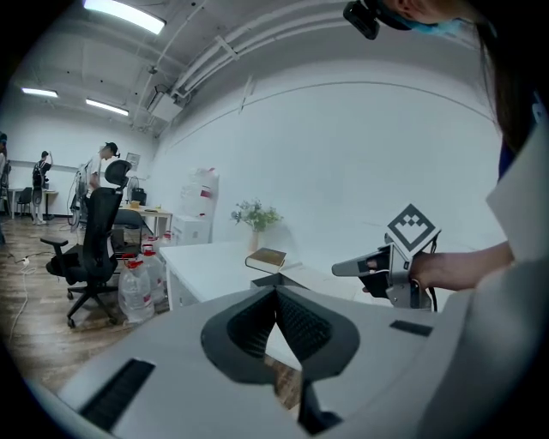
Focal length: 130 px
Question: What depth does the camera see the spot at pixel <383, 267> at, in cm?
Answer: I'd estimate 16.1 centimeters.

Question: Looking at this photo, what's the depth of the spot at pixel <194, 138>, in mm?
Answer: It's about 1631 millimeters away.

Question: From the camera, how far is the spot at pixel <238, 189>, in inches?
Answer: I'd estimate 42.6 inches.

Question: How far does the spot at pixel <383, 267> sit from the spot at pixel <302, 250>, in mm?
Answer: Roughly 652 millimeters.

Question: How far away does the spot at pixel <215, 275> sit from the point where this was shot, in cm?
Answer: Somewhere near 44.3 centimeters.

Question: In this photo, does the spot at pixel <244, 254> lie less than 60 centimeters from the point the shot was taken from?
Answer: no

